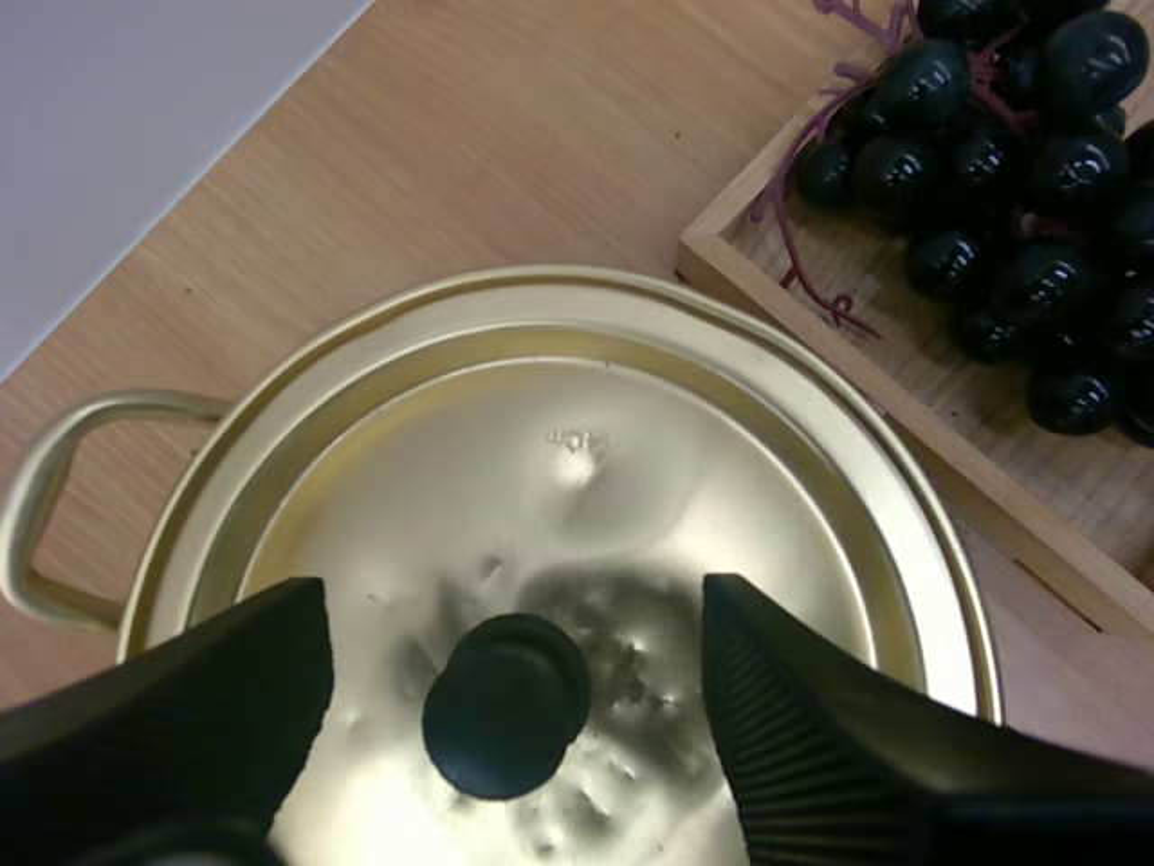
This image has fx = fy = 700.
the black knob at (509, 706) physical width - 2.3 centimeters
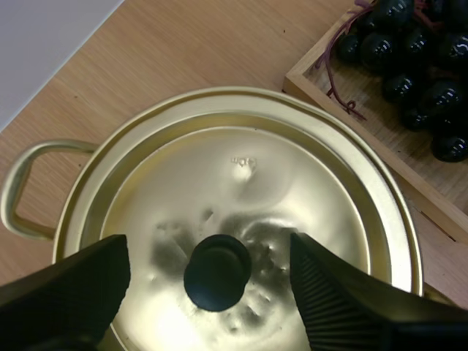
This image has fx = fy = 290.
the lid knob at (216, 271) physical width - 2.4 centimeters
